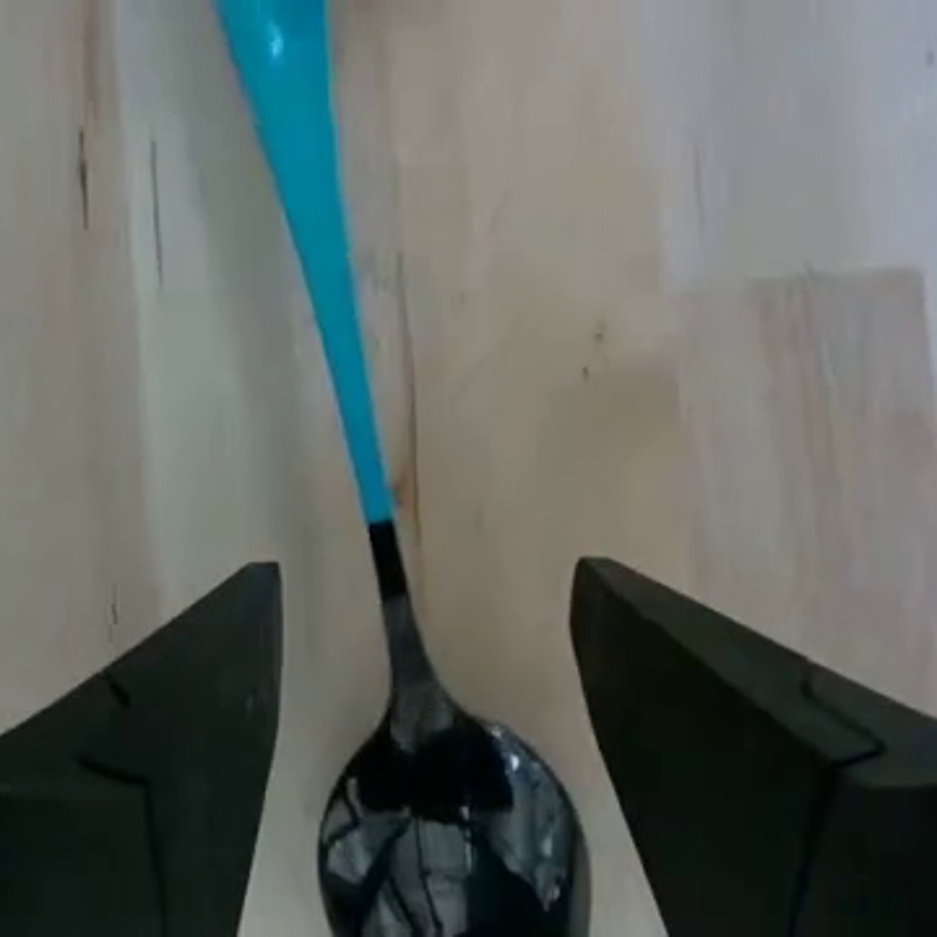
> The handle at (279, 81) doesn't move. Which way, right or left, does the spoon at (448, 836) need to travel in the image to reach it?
left
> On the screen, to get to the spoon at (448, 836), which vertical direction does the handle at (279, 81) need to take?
down
